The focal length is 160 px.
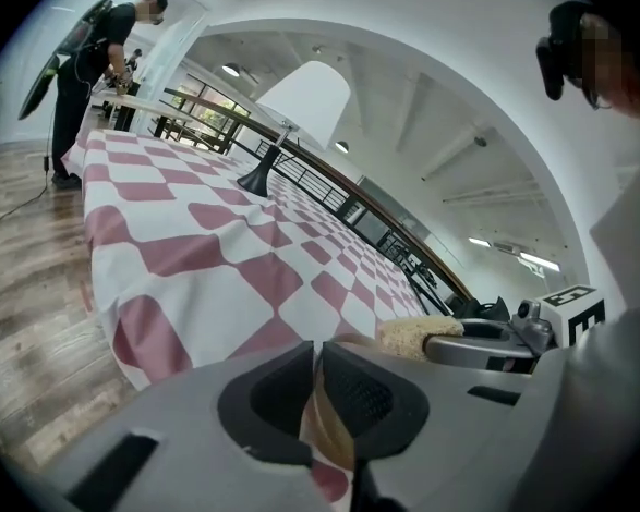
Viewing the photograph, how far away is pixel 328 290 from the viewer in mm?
270

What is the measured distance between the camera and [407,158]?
4.888m

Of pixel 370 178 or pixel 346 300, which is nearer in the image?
pixel 346 300

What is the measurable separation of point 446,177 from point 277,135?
5342mm

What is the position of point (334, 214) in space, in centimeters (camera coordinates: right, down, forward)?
(9.6, -28.4, 108.8)

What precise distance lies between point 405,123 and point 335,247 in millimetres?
5004

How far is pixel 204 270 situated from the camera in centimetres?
14.1

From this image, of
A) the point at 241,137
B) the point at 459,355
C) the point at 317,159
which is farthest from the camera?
the point at 241,137

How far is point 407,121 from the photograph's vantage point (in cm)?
326.5

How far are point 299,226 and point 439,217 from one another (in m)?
6.606

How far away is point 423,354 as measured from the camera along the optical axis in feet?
0.439

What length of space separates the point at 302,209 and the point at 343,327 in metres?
0.480

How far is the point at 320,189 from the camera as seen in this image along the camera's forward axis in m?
6.264

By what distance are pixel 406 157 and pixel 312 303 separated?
21.547 ft

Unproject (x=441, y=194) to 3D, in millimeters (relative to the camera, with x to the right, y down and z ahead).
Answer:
(4272, -2202, 4885)

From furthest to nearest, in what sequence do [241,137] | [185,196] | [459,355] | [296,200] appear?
[241,137] > [296,200] > [185,196] > [459,355]

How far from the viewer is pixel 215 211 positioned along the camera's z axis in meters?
0.230

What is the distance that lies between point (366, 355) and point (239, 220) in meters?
0.249

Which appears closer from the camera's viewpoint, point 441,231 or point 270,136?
point 270,136

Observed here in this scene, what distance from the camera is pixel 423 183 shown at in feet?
16.363

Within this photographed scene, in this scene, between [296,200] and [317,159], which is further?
[317,159]

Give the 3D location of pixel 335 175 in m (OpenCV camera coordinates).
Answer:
(0.101, -0.529, 1.022)

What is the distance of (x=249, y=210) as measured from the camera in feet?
1.010
